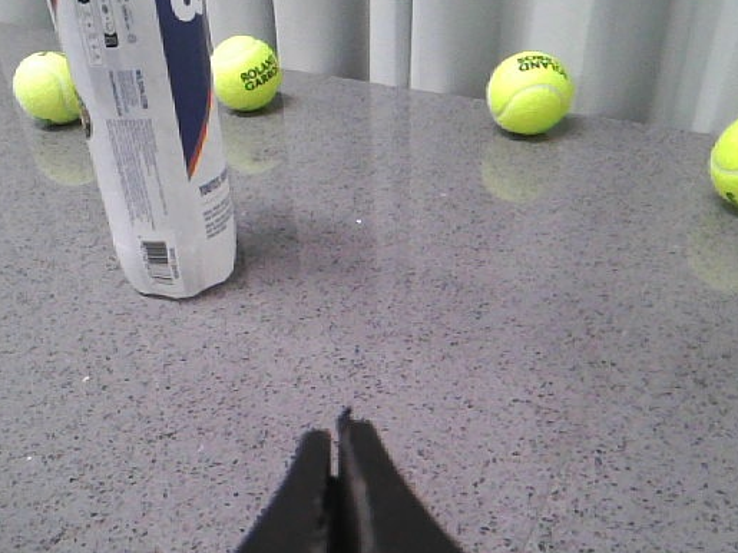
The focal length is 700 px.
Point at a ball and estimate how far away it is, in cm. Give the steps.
Position in the image: (529, 88)
Endpoints: (500, 64), (556, 121)
Size in pixels = sqrt((556 - 500)^2 + (121 - 64)^2) = 80 px
Actual size: about 6.6 cm
Depth = focal length * actual size / size in pixels = 700 * 6.6 / 80 = 57.8 cm
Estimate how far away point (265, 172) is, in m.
0.575
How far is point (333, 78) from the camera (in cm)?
75.8
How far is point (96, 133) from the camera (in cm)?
36.6
